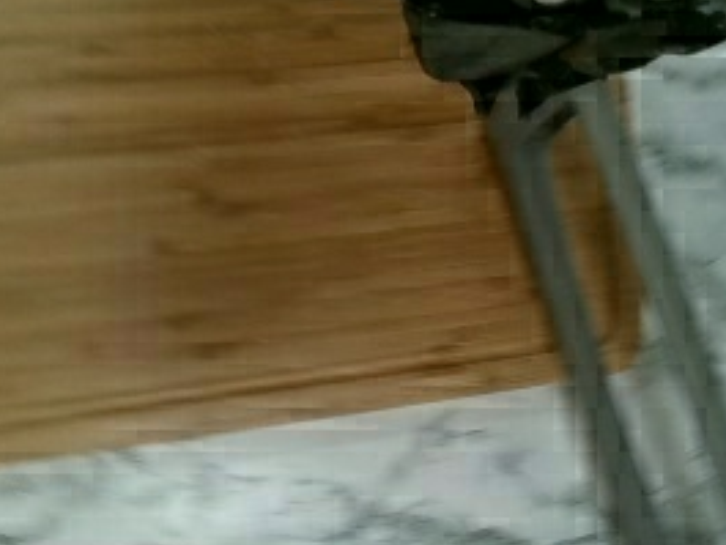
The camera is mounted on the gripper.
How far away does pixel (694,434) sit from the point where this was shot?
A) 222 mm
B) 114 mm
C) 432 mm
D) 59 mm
C
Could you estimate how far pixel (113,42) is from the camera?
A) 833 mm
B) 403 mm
B
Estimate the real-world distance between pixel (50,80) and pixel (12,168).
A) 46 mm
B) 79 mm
A
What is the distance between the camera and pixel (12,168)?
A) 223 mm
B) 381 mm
B
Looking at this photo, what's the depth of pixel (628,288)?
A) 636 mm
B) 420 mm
B
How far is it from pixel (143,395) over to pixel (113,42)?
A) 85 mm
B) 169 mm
B
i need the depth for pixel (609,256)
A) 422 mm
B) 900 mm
A
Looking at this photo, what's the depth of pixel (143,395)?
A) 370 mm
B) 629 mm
A
